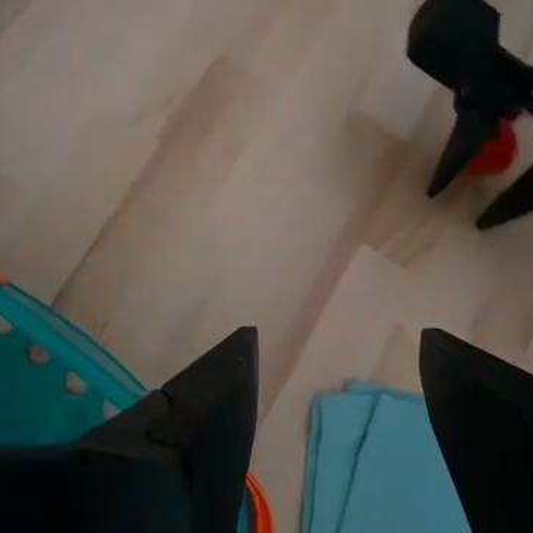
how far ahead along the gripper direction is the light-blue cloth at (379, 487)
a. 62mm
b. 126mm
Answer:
b
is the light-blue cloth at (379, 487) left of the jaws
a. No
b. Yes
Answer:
a
